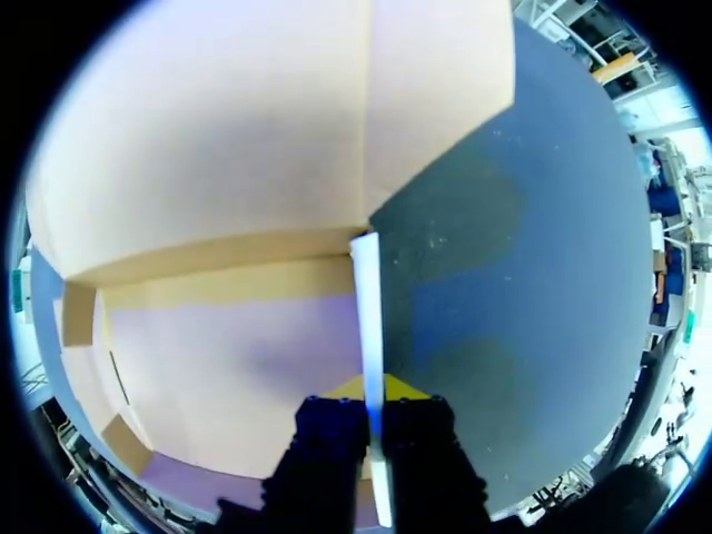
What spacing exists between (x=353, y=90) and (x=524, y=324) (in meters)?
0.164

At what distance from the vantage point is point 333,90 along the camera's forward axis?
92 mm

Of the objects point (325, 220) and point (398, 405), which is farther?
point (325, 220)

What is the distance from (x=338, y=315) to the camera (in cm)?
9.9

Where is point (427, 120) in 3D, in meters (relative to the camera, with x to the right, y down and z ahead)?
(0.030, -0.089, 0.100)

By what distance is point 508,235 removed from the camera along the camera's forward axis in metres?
0.110

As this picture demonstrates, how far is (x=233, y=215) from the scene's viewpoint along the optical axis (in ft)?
0.291

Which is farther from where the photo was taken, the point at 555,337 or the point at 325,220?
the point at 555,337

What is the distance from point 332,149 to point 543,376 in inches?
7.45

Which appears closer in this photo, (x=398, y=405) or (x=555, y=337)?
(x=398, y=405)

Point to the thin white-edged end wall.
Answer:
(367, 313)

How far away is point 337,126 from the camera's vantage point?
94 mm

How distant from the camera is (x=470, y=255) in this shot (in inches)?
4.22

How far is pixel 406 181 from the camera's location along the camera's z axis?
3.97 inches

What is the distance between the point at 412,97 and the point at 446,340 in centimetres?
13.4

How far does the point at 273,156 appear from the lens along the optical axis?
9.0cm

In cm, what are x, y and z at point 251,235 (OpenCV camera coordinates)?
(-5.2, -2.2, 9.1)

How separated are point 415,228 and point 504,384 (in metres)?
0.106
